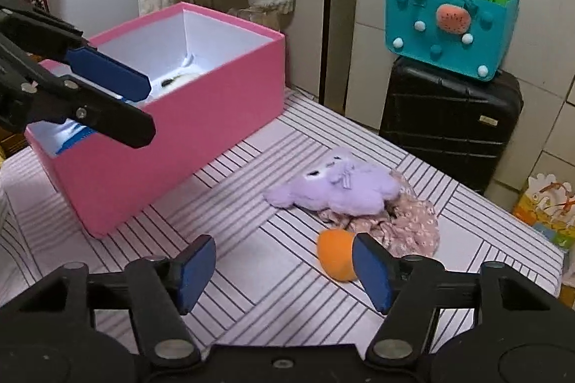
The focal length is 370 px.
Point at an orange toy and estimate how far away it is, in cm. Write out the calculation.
Location: (335, 255)
Opposite edges: (335, 228), (337, 281)
Apparent size = √((337 - 335)² + (281 - 228)²) = 53 px
Actual size ≈ 4.4 cm
Distance = focal length × actual size / apparent size = 370 × 4.4 / 53 = 30.7 cm
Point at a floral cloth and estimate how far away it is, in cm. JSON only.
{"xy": [407, 220], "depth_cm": 31.2}
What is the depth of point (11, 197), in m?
0.355
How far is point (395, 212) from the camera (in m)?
0.331
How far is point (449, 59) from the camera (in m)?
0.807
